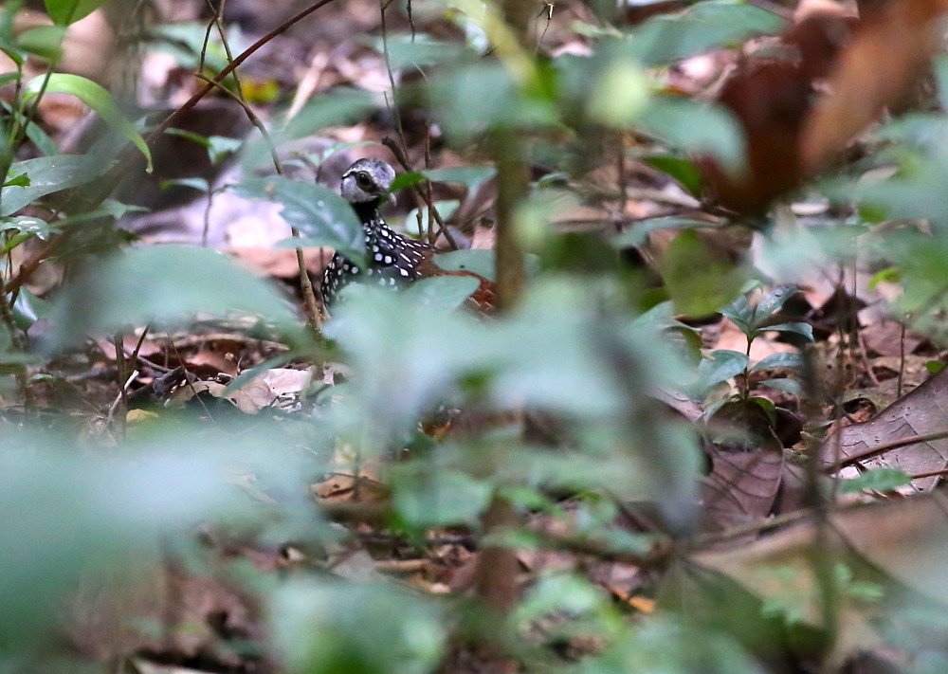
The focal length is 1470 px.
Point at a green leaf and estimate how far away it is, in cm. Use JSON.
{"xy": [161, 293], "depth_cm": 80.1}
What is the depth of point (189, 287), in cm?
80.2
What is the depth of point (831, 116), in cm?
85.3
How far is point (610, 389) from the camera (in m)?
0.776
